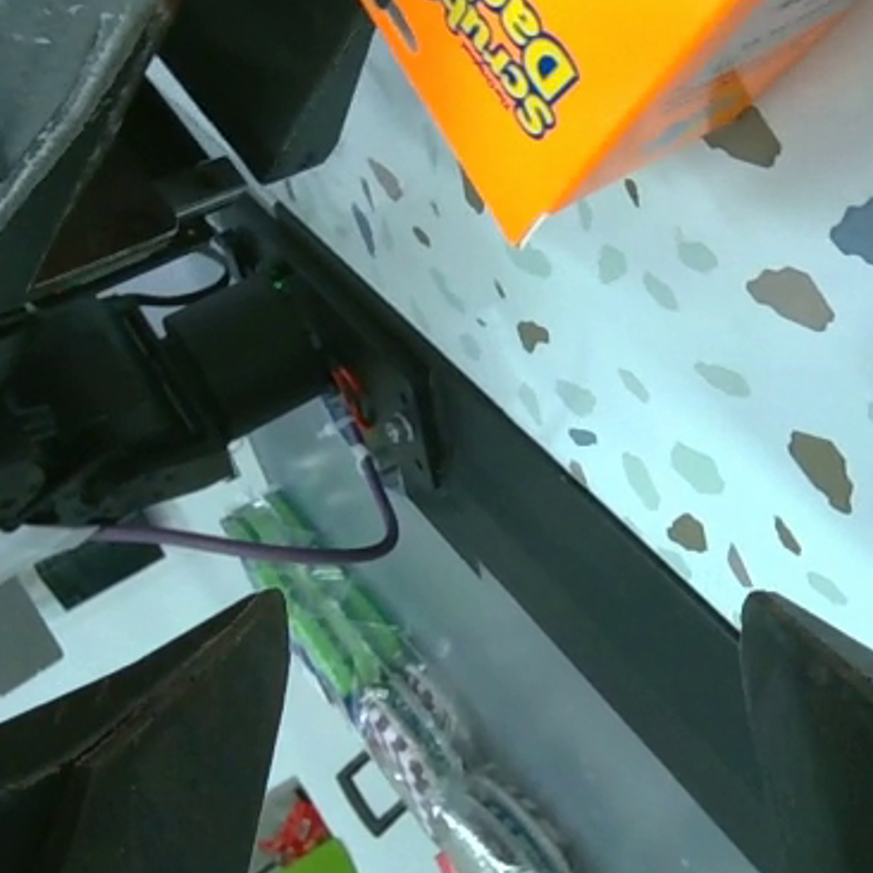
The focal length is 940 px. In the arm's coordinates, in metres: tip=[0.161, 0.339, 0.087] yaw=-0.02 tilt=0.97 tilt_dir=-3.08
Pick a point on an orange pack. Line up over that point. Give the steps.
Orange pack: pixel (576, 44)
Where the gripper would land: (855, 404)
Gap right in the image ≈ -0.028 m
Gap up in the image ≈ 0.071 m
Image right, in the arm's axes = (cos(yaw), sin(yaw)) = (cos(-0.02), sin(-0.02)) = (1.000, -0.020)
Image up, in the arm's axes = (-sin(yaw), cos(yaw)) = (0.020, 1.000)
Move = gap right × image right + gap up × image up = -0.028 × (1.000, -0.020) + 0.071 × (0.020, 1.000) = (-0.027, 0.072) m
Target = tip + move = (0.161, 0.339) + (-0.027, 0.072) = (0.134, 0.411) m
Length of the move = √((-0.027)² + 0.072²) = 0.077 m
Lined up before moving (within 0.02 m)? 0.077 ≥ 0.02, so no
